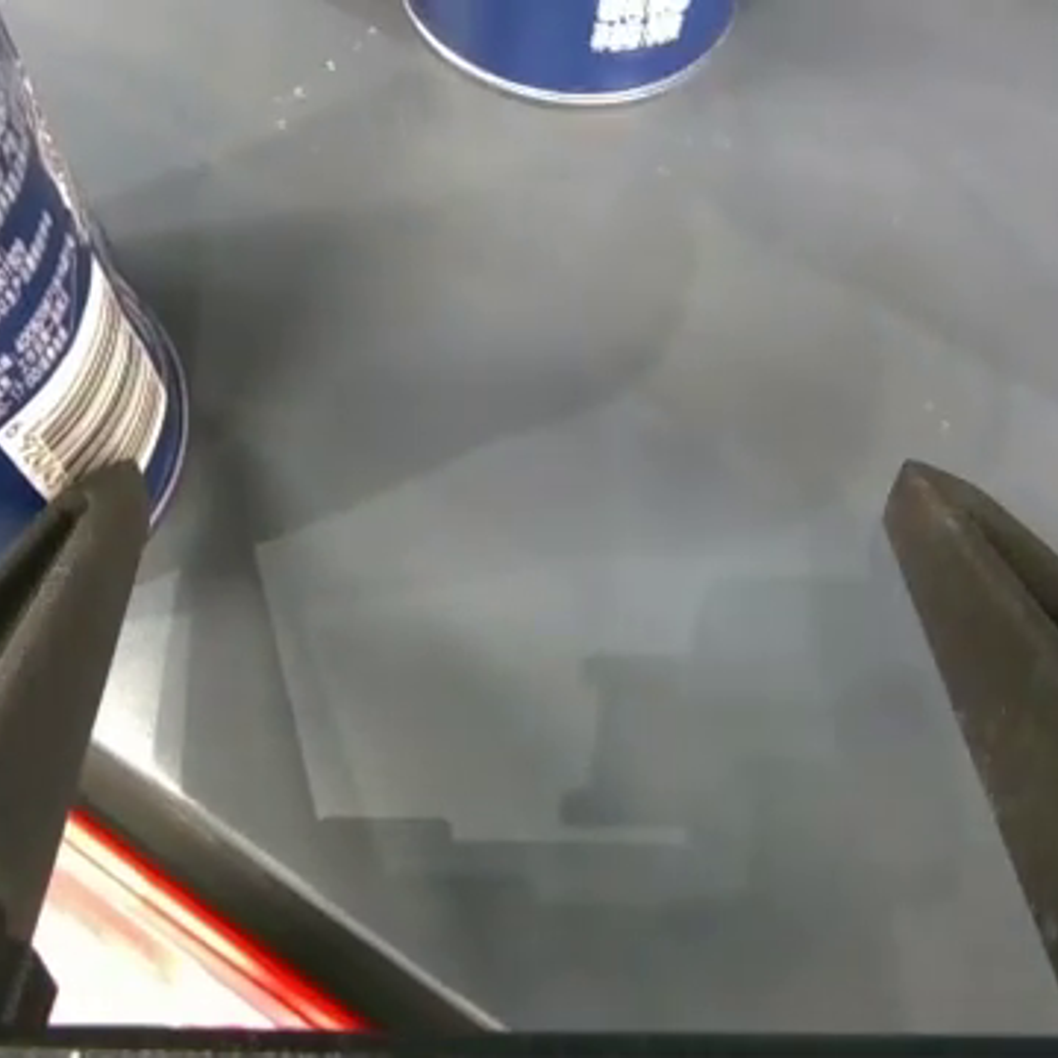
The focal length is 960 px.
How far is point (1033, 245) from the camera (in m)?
0.177
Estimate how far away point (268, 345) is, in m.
0.160
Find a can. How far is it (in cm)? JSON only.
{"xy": [589, 54], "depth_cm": 17.0}
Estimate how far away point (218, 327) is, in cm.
16.2
